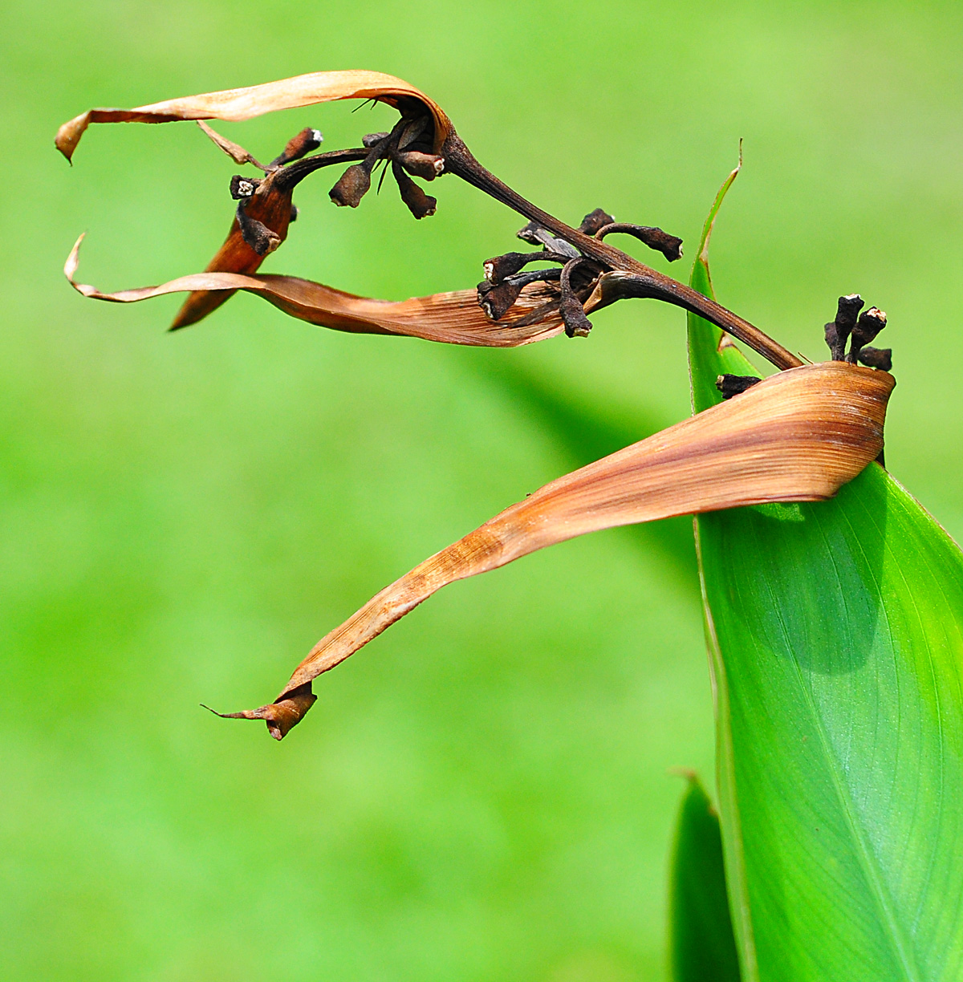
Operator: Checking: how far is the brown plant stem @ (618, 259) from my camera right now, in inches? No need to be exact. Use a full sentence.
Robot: In camera coordinates, the brown plant stem @ (618, 259) has a depth of 11 inches.
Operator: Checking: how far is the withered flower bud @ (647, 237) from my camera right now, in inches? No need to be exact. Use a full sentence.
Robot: In camera coordinates, the withered flower bud @ (647, 237) has a depth of 12 inches.
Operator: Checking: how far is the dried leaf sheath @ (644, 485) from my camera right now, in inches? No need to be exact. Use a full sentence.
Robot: In camera coordinates, the dried leaf sheath @ (644, 485) has a depth of 11 inches.
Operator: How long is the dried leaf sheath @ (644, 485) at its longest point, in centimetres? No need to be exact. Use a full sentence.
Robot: Physically, the dried leaf sheath @ (644, 485) is about 13 centimetres in length.
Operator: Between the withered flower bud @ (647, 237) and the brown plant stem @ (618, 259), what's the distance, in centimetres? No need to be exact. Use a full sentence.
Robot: A straight line from the withered flower bud @ (647, 237) to the brown plant stem @ (618, 259) would be 2 centimetres long.
